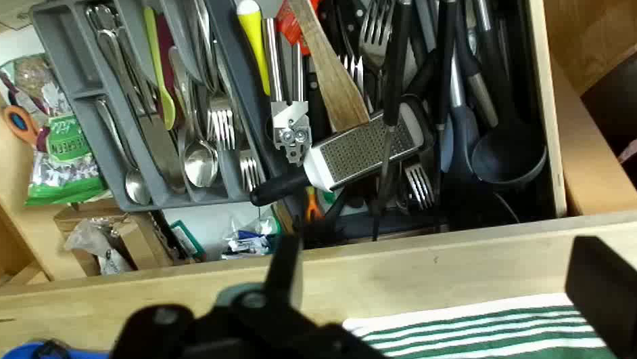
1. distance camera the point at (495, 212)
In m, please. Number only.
0.571
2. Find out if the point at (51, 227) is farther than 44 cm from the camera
Yes.
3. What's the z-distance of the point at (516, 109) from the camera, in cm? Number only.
54.7
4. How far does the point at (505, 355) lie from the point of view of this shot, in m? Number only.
0.514
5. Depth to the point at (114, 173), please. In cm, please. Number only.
72.5
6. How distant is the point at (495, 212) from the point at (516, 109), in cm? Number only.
11.9
